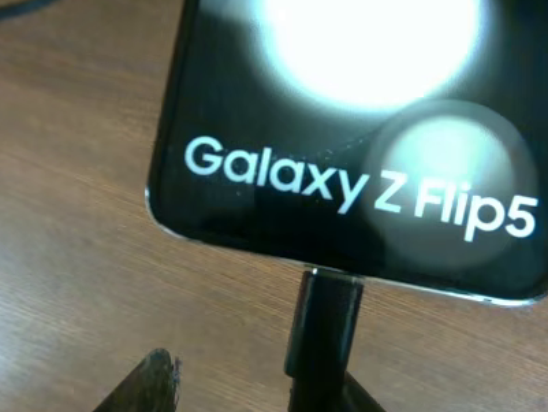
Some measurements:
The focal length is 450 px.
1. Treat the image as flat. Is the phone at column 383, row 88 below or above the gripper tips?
Above
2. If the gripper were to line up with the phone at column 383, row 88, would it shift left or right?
Right
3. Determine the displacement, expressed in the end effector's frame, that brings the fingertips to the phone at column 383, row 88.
Right by 2.4 cm, up by 5.9 cm, forward by 0.7 cm
